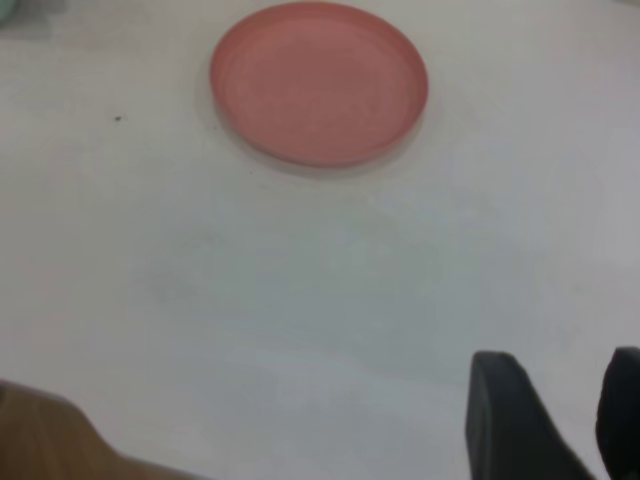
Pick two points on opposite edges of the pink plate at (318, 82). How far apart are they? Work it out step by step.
True span ~ 20.4 cm
Edge pixels: (212, 84), (427, 84)
Apparent span = 427 - 212 = 215 px
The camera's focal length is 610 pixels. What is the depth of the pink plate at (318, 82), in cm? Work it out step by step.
Depth = focal length * true span / apparent span = 610 * 20.4 / 215 = 57.9 cm
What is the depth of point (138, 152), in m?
0.531
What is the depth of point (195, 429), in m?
0.413
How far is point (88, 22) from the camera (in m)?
0.610
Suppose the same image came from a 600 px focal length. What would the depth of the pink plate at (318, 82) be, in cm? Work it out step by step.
Depth = focal length * true span / apparent span = 600 * 20.4 / 215 = 56.9 cm
